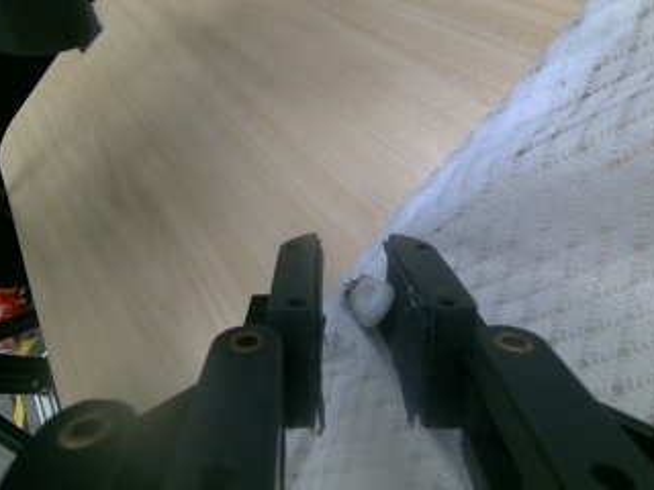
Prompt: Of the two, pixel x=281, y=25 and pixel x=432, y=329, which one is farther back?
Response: Pixel x=281, y=25.

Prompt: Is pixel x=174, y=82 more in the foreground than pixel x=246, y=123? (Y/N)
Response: N.

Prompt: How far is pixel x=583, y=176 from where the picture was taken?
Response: About 10 centimeters.

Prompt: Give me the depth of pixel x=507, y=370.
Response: About 6 centimeters.

